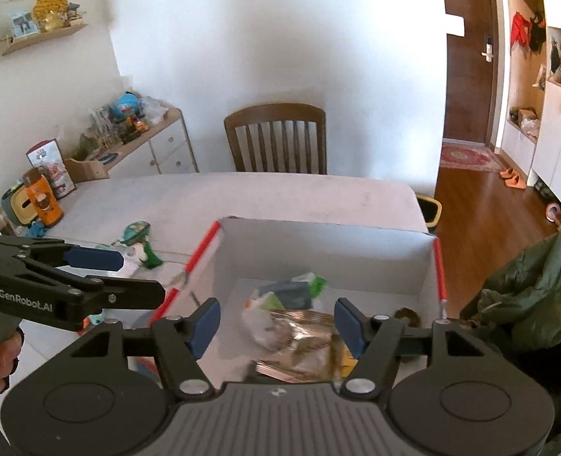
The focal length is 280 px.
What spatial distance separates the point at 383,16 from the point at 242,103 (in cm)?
75.9

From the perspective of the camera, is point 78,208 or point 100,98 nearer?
point 78,208

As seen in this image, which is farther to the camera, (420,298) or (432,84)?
(432,84)

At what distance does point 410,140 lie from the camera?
3.790 feet

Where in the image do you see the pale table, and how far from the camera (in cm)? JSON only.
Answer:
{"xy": [281, 196], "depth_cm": 58.9}

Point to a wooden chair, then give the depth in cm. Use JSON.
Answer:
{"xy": [276, 138], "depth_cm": 123.0}

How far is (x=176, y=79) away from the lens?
1.212 m

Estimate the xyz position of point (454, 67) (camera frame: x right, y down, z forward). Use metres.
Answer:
(1.620, -1.506, 1.952)

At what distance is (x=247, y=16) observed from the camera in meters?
0.965

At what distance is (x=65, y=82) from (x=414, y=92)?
1564mm

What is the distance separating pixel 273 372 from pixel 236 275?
18.6 cm

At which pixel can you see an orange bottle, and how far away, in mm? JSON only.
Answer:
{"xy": [42, 200], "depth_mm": 620}

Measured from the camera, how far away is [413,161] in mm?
1215

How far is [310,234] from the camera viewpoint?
1.114ft

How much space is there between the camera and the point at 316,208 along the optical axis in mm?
539

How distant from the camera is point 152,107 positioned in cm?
122.0

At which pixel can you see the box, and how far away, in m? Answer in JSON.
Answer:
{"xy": [318, 244], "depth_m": 0.345}

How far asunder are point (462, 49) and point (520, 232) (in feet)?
5.718

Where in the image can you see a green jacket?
(526, 297)

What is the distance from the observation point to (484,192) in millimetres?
1728

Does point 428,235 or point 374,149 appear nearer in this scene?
point 428,235

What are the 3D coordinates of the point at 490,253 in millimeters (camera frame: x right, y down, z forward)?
(1205, 133, 1289)
